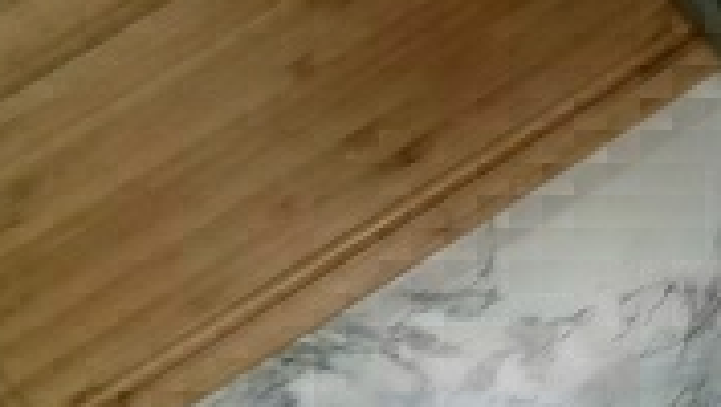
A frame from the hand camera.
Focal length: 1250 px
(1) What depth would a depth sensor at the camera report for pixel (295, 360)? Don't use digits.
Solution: Fifty centimetres.
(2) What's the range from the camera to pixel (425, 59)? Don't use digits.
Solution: Forty-nine centimetres.
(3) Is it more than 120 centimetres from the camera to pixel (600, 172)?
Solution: No.
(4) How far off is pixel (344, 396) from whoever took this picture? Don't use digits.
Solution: Fifty centimetres.
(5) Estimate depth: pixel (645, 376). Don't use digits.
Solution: Forty-nine centimetres.
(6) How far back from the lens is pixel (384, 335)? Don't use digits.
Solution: Fifty centimetres.
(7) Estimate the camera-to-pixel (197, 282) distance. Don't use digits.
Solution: Forty-nine centimetres.
